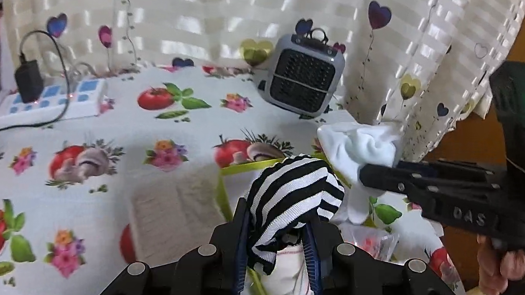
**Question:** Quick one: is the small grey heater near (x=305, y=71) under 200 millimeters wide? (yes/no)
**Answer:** Yes.

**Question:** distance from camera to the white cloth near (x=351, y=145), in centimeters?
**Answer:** 17.2 centimeters.

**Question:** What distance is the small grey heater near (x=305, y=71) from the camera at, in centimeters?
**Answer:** 36.6 centimeters.

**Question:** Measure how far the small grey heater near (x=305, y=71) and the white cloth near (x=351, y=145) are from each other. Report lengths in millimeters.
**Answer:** 227 millimeters.

